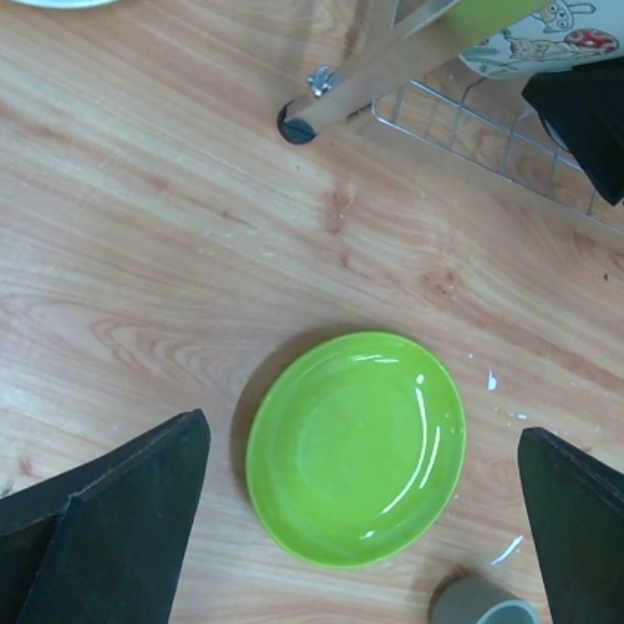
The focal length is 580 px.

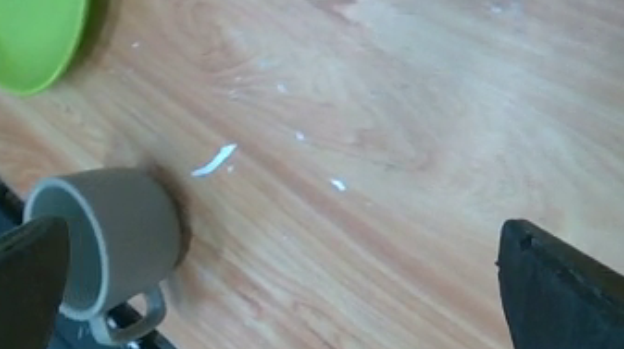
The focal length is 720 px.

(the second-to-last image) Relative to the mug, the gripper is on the left.
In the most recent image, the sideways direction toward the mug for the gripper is left.
